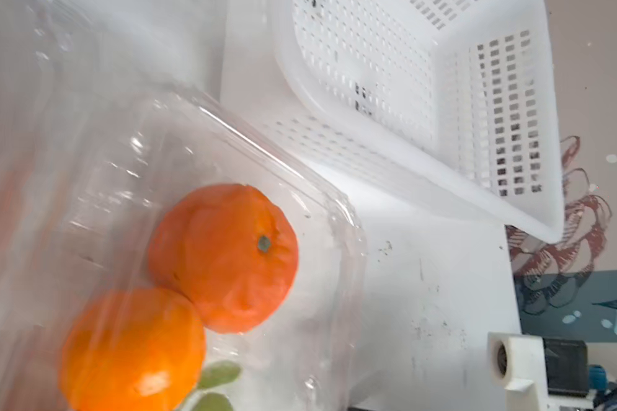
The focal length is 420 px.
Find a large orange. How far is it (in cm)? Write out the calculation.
Pixel: (224, 238)
Edge pixels: (173, 206), (282, 302)
Size in pixels = sqrt((282 - 173)**2 + (302 - 206)**2) = 145 px
True size ~ 7.2 cm
Distance = focal length * true size / size in pixels = 420 * 7.2 / 145 = 20.9 cm
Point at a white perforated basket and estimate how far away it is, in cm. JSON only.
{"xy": [389, 57], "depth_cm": 41.9}
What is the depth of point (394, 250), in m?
0.387
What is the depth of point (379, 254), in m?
0.372
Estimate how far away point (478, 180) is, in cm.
42.4
